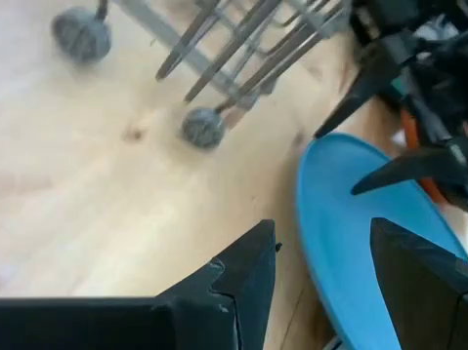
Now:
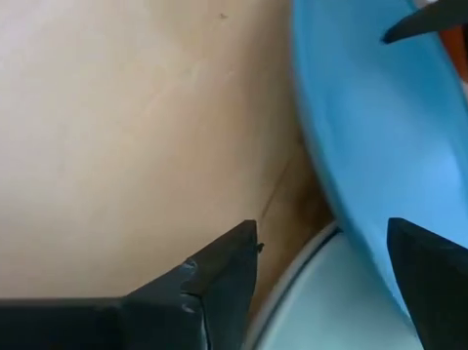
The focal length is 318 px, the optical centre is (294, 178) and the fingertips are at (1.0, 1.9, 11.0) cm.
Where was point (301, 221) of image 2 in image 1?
[314, 337]
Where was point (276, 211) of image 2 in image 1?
[295, 329]
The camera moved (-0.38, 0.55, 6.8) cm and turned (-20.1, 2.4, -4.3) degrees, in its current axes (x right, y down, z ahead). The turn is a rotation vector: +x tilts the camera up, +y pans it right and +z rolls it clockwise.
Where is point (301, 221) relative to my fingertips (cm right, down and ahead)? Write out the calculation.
Match in image 1: (314, 337)
Lens distortion: small
With the camera's turn undone = (314, 337) rotated by (20.1, -2.4, 4.3) degrees = (292, 214)
Shift in x = 292 − 301 = -9 px, too small to triangulate
Depth ≈ 14.2 cm
Right of the camera = (x − centre x) × depth / focal length = (301 − 294) × 14.2 / 318 = 0.3 cm
Down from the camera = (y − centre y) × depth / focal length = (221 − 178) × 14.2 / 318 = 1.9 cm
From the fingertips = (right, down, depth) − fingertips = (0.3, 1.9, 14.2) − (1.0, 1.9, 11.0) = (-0.7, 0.0, 3.2) cm
Between the fingers? no
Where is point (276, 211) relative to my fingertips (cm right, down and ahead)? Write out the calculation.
Match in image 1: (295, 329)
Lens distortion: small
With the camera's turn undone = (295, 329) rotated by (20.1, -2.4, 4.3) degrees = (276, 207)
Shift in y = 207 − 211 = -4 px, too small to triangulate
Depth ≈ 13.2 cm
Right of the camera = (x − centre x) × depth / focal length = (276 − 294) × 13.2 / 318 = -0.7 cm
Down from the camera = (y − centre y) × depth / focal length = (211 − 178) × 13.2 / 318 = 1.4 cm
From the fingertips = (right, down, depth) − fingertips = (-0.7, 1.4, 13.2) − (1.0, 1.9, 11.0) = (-1.7, -0.5, 2.2) cm
Between the fingers? no
